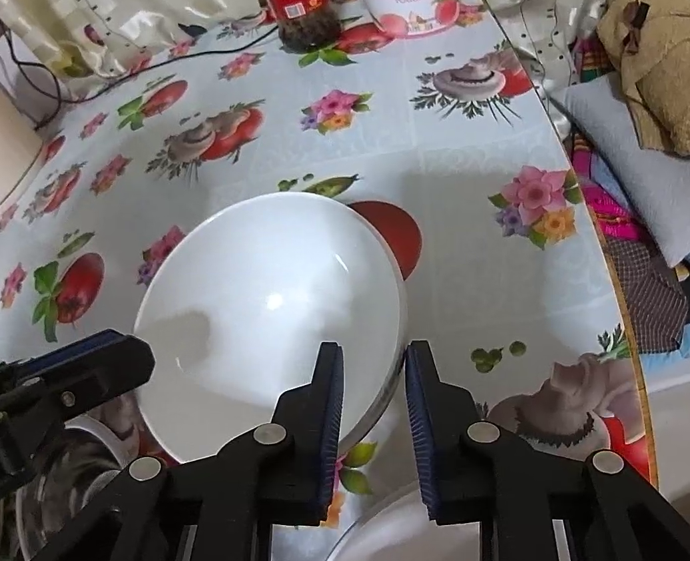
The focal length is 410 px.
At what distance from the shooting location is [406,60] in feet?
1.02

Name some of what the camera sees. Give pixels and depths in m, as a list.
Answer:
- large white bowl (270, 302): 0.177 m

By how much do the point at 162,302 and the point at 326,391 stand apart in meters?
0.10

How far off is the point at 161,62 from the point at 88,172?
0.721 ft

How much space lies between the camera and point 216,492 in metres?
0.07

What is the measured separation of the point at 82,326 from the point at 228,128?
20.8 centimetres

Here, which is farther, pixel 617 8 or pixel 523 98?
pixel 617 8

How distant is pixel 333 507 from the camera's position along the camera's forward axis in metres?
0.17

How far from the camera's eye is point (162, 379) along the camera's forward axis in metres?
0.15

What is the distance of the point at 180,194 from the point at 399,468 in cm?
25.8

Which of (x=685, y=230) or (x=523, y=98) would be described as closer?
(x=523, y=98)

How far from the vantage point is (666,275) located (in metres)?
0.40

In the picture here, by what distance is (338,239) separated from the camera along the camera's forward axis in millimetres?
157

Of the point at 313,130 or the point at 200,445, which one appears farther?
the point at 313,130

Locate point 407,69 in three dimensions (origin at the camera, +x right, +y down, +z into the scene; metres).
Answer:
(0.050, -0.174, 0.304)

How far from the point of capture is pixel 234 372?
0.17m

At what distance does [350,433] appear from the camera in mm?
120

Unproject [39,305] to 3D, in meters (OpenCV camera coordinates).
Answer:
(-0.285, 0.029, 0.304)
